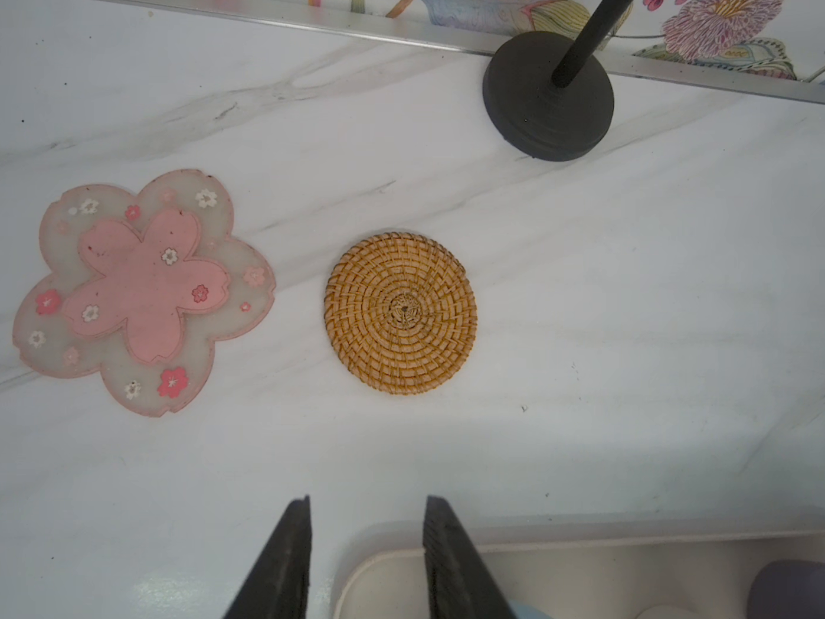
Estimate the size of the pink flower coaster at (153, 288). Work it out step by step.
Physical size ≈ 14.5 cm
Edges: (105, 385), (195, 170)
Size in pixels = √((195 - 105)² + (385 - 170)²) = 233 px
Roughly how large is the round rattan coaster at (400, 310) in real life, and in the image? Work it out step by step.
Physical size ≈ 10.5 cm
Edges: (400, 233), (400, 393)
Size in pixels = 393 - 233 = 160 px
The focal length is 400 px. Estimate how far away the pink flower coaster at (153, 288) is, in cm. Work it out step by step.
Depth = focal length · physical size / size in pixels = 400 · 14.5 / 233 = 24.9 cm
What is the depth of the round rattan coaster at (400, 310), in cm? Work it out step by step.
Depth = focal length · physical size / size in pixels = 400 · 10.5 / 160 = 26.2 cm
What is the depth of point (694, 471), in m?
0.28
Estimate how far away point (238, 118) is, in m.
0.30
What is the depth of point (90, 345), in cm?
24.6
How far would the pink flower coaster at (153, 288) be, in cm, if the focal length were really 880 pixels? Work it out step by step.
Depth = focal length · physical size / size in pixels = 880 · 14.5 / 233 = 54.8 cm
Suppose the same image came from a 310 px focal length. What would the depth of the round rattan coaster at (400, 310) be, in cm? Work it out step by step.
Depth = focal length · physical size / size in pixels = 310 · 10.5 / 160 = 20.3 cm
